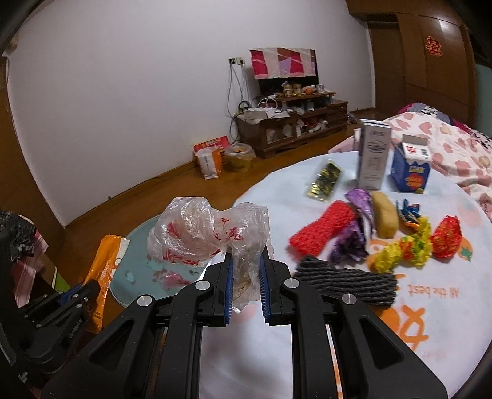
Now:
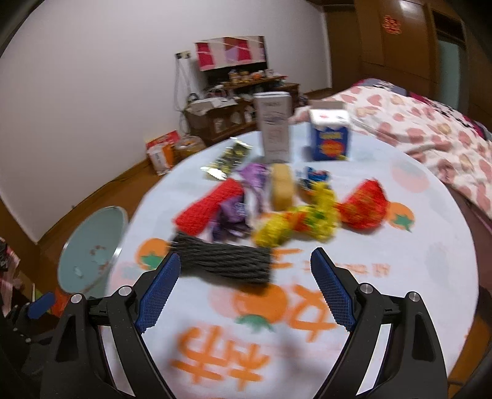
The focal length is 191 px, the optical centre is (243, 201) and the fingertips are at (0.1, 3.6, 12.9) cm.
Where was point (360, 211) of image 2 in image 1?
[444, 243]
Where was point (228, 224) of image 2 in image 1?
[351, 249]
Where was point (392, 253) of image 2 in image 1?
[460, 279]
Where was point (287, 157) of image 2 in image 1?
[379, 185]
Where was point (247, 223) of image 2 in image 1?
[365, 249]
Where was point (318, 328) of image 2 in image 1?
[418, 340]
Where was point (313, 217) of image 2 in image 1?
[417, 246]
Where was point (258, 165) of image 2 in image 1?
[364, 192]
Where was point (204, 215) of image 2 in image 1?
[323, 238]
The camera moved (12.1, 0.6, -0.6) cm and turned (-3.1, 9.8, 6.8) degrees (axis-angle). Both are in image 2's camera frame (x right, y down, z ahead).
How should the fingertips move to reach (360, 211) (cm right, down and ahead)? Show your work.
In image 1: (444, 243)
Lens distortion: too large to triangulate
Depth by eye ≈ 20.3 cm
Right of the camera ≈ 14.5 cm
Down from the camera ≈ 1.3 cm
From the fingertips = (right, down, depth) − fingertips = (14.5, 1.3, 20.3) − (0.1, 3.6, 12.9) = (14.4, -2.3, 7.4) cm
If I closed now, would that point be between the fingertips? no
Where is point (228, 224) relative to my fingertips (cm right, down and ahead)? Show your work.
In image 1: (351, 249)
Lens distortion: too large to triangulate
Depth by eye ≈ 23.5 cm
Right of the camera = (x − centre x) × depth ÷ focal length = (228 − 243) × 23.5 ÷ 191 = -1.8 cm
Down from the camera = (y − centre y) × depth ÷ focal length = (224 − 201) × 23.5 ÷ 191 = 2.8 cm
From the fingertips = (right, down, depth) − fingertips = (-1.8, 2.8, 23.5) − (0.1, 3.6, 12.9) = (-1.9, -0.8, 10.6) cm
If I closed now, would that point be between the fingertips? no
